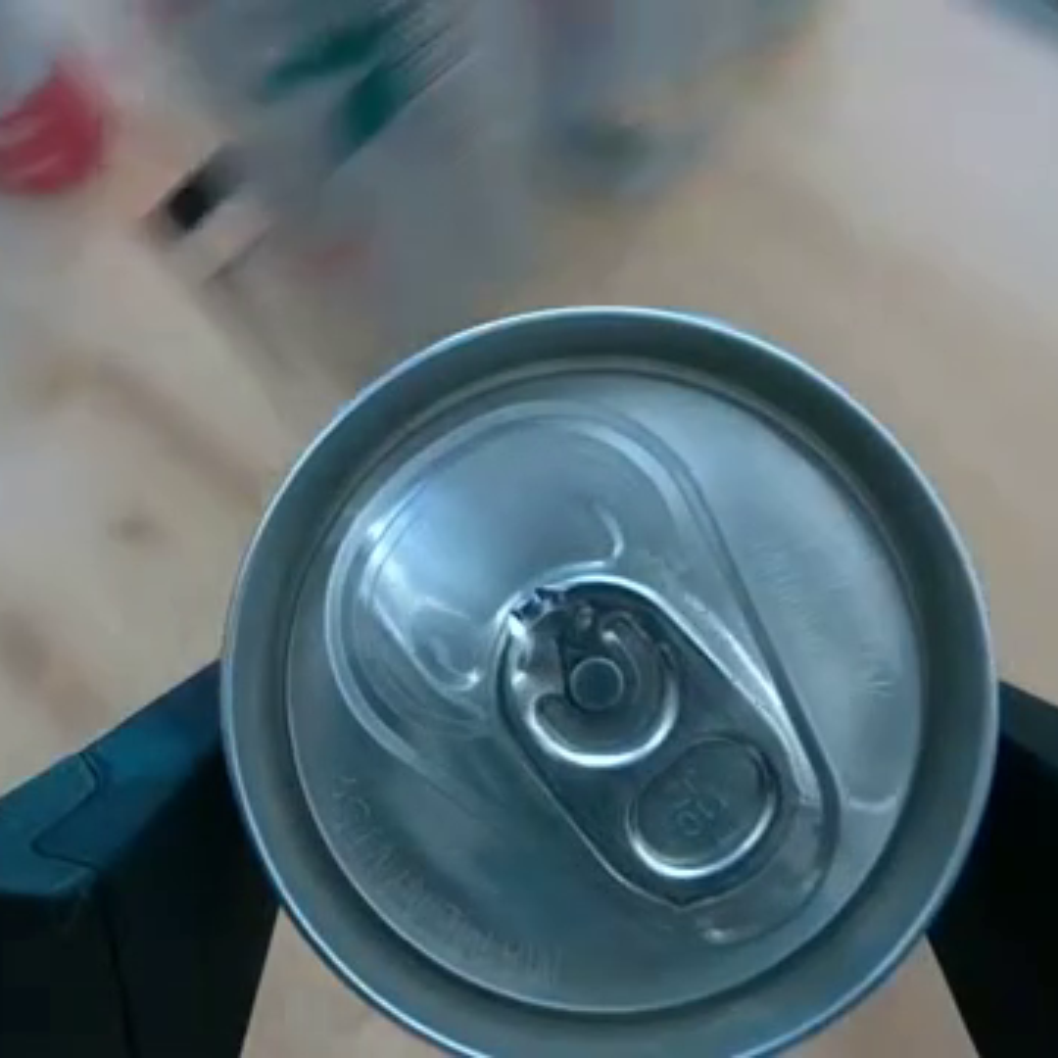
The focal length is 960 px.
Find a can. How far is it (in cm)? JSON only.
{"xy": [609, 674], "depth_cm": 7.1}
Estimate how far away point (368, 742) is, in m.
0.073
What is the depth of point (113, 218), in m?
0.441
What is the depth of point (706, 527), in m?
0.074
